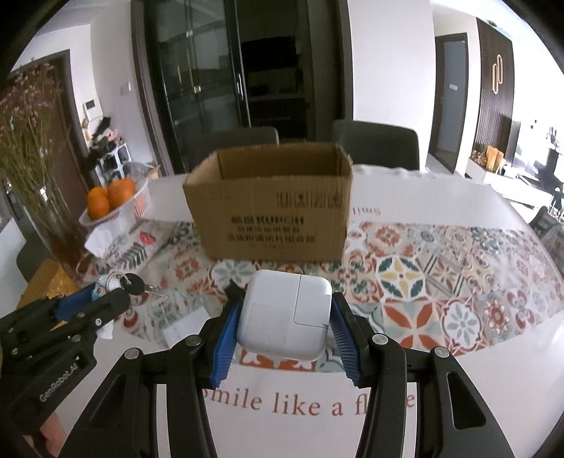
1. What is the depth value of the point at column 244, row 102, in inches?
50.7 in, roughly.
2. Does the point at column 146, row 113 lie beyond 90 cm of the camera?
Yes.
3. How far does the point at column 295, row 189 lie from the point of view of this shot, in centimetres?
Approximately 25.8 cm.
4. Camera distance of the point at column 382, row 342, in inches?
Looks like 2.8 in.
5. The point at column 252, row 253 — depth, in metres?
The camera is 0.349 m from the point at column 252, row 253.
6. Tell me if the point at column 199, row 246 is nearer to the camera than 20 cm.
No.
